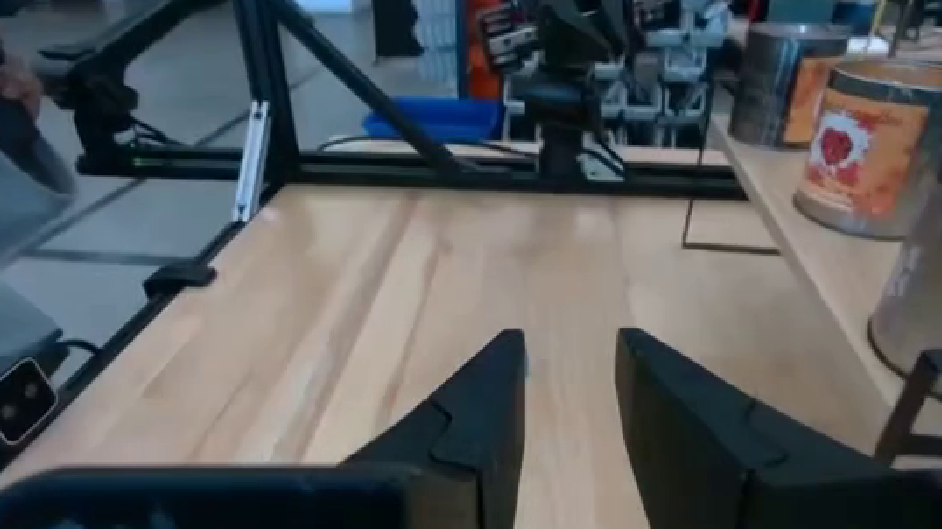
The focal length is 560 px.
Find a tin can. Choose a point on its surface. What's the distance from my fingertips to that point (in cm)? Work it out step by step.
Where the fingertips would meet: at (567, 347), depth ≈ 10.9 cm
Tin can: at (899, 102), depth ≈ 29.5 cm
Ahead = object depth - fingertip depth = 29.5 - 10.9 = 18.6 cm
Right of the fingertips ≈ 19.4 cm
Down from the fingertips ≈ -9.8 cm
Straight-line distance = √(ahead² + right² + down²) = √(18.6² + 19.4² + (-9.8)²) = 28.6 cm
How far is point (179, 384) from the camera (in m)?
0.42
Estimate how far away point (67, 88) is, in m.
0.68
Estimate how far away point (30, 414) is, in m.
0.37
